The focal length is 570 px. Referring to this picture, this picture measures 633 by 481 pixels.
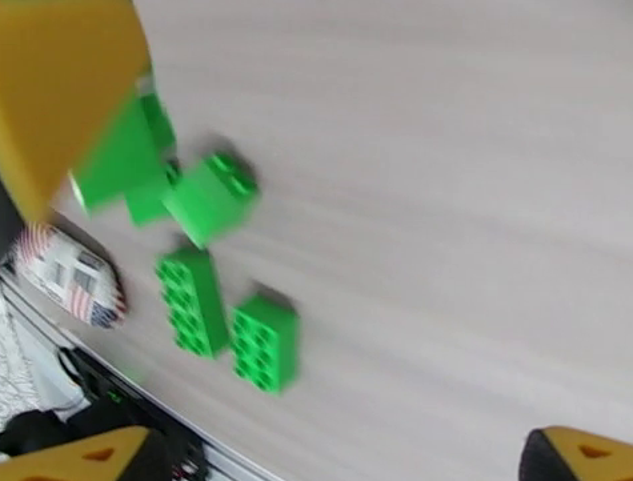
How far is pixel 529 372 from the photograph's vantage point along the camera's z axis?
8.74 inches

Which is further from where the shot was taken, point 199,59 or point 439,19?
point 199,59

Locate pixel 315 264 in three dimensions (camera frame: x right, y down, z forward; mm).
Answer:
(-1, 12, 274)

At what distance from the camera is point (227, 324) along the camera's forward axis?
0.338 m

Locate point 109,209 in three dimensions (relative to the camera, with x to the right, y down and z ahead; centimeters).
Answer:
(-14.7, -1.9, 38.0)

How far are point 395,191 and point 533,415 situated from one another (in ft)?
0.387

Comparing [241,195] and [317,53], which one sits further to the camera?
[241,195]

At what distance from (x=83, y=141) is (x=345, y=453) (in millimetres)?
281

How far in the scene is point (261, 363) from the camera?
29.9 cm

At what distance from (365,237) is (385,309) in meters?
0.036

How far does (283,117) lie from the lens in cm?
25.2

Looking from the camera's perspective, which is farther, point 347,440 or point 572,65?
point 347,440

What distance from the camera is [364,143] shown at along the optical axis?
23.0cm

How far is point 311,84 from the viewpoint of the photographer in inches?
9.29

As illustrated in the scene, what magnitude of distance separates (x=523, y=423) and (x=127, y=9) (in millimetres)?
229

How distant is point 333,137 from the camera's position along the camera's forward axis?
0.785 feet

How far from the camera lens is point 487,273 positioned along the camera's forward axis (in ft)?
0.715

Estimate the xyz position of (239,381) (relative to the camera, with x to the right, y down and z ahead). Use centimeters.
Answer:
(-5.1, 9.2, 35.7)

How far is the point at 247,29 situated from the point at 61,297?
284 millimetres

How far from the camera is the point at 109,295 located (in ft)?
1.308

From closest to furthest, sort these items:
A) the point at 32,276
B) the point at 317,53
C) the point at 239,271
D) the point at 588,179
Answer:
1. the point at 588,179
2. the point at 317,53
3. the point at 239,271
4. the point at 32,276

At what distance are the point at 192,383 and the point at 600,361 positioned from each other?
0.950ft

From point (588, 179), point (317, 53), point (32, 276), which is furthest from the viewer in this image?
point (32, 276)
